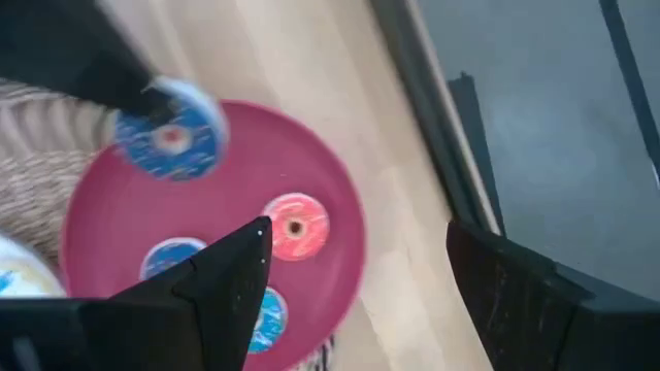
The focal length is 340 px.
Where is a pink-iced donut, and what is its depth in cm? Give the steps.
Pixel: (296, 212)
Opposite edges: (290, 194), (306, 258)
Span in pixels = √((306 - 290)² + (258 - 194)²) = 66 px
Actual span ≈ 4.7 cm
Distance from the camera = focal length · actual span / span in pixels = 340 · 4.7 / 66 = 24.2 cm
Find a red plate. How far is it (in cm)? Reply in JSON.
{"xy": [134, 210], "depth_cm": 23.0}
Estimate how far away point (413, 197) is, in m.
0.281
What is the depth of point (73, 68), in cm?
12.9
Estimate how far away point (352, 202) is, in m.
0.243
